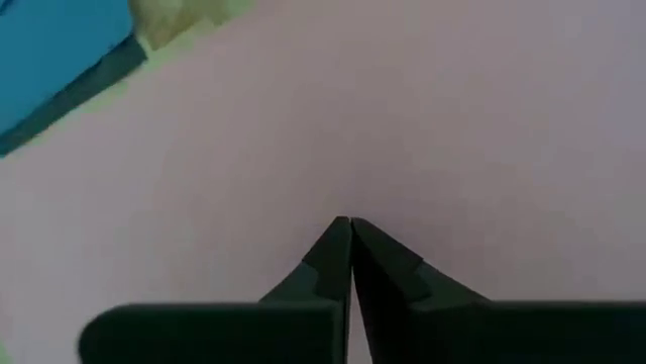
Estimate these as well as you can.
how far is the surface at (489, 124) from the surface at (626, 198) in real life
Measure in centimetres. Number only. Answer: 4.6
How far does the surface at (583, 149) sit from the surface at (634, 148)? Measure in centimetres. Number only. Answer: 1.4
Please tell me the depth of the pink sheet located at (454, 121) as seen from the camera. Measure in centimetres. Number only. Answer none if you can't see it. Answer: 10.4
